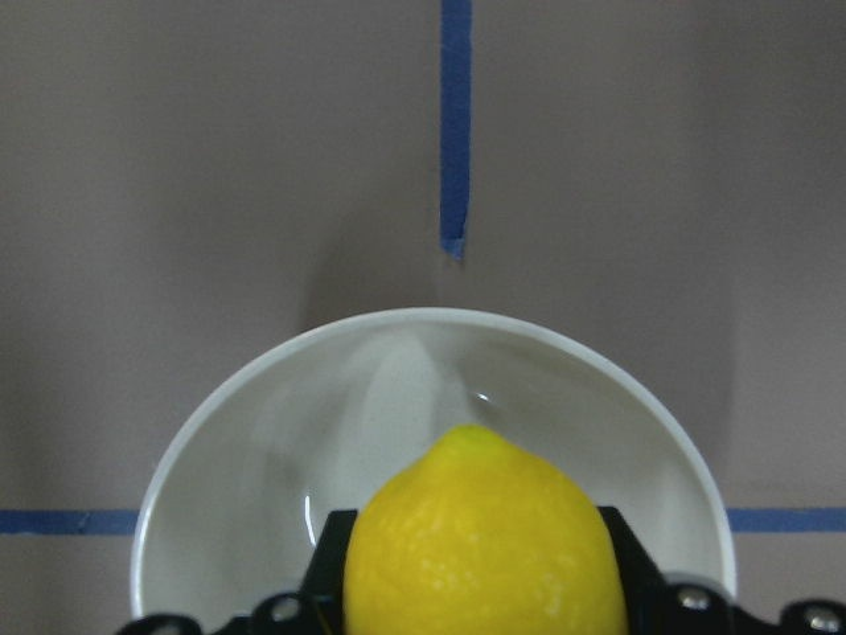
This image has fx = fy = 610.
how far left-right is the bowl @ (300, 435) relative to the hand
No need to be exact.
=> Left by 0.05 m
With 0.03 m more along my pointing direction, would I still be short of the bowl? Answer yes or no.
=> Yes
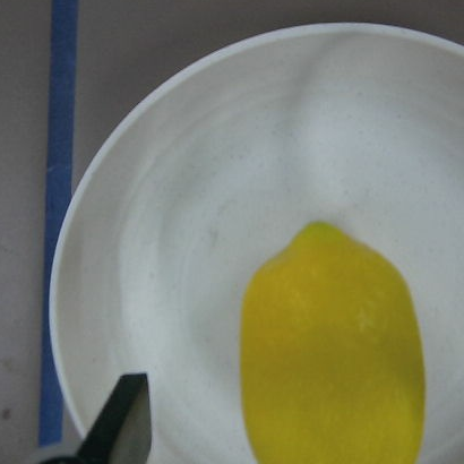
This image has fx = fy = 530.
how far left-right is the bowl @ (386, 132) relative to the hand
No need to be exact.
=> Right by 0.03 m
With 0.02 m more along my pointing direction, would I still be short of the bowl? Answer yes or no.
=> Yes
